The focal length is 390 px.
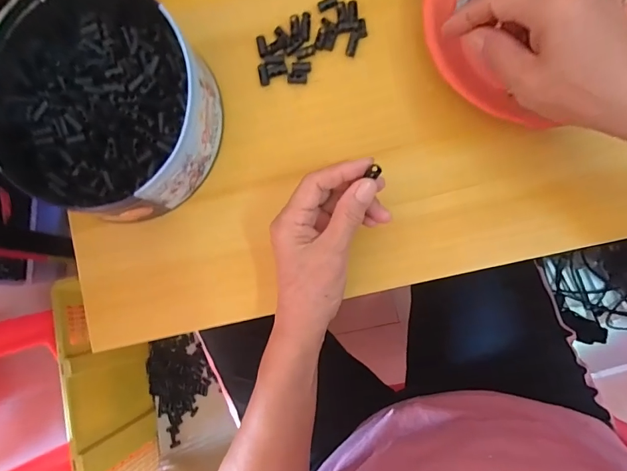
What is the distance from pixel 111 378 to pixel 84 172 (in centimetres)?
55.7

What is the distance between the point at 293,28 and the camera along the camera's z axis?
378mm

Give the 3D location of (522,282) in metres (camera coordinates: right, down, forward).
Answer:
(0.234, 0.054, 0.457)

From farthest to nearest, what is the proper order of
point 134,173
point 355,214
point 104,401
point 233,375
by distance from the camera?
point 104,401, point 233,375, point 134,173, point 355,214

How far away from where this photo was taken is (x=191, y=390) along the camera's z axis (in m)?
0.849

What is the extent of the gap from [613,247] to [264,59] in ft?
1.810

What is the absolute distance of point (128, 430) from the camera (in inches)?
29.65

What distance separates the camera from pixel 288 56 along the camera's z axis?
0.377 metres

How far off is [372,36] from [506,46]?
0.430ft

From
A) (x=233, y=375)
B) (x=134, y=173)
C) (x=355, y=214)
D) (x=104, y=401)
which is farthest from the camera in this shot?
(x=104, y=401)

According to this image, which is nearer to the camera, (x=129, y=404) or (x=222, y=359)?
(x=222, y=359)

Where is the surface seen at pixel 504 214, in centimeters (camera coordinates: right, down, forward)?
(16.6, -1.7, 35.9)

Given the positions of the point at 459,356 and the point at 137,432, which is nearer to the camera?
the point at 459,356

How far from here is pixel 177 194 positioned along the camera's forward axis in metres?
0.344

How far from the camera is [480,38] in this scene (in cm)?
30.1

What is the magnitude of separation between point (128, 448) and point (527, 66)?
2.859 ft

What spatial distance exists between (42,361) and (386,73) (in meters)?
1.079

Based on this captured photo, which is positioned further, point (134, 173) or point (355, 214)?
point (134, 173)

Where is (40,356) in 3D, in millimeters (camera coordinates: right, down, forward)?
(-710, 314, 954)

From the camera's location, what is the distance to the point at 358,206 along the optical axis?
297mm

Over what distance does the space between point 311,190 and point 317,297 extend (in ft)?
0.261

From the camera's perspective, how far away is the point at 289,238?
11.47 inches

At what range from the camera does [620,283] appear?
601mm
